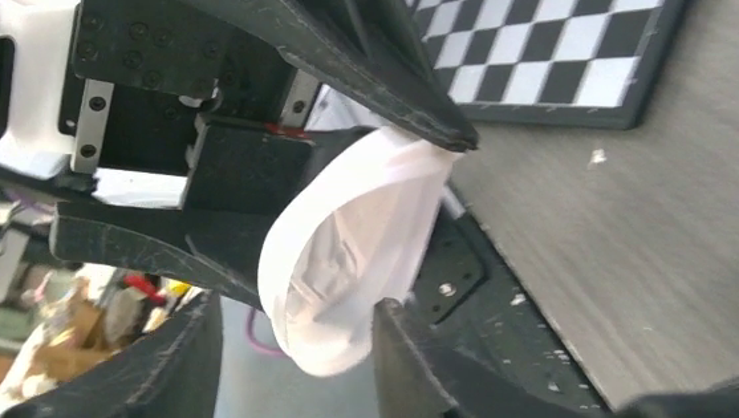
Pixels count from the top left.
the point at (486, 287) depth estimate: 18.4 in.
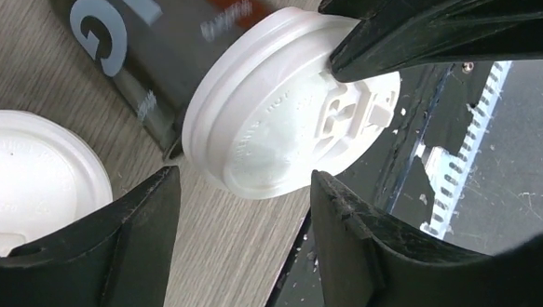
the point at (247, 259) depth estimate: 10.4 in.
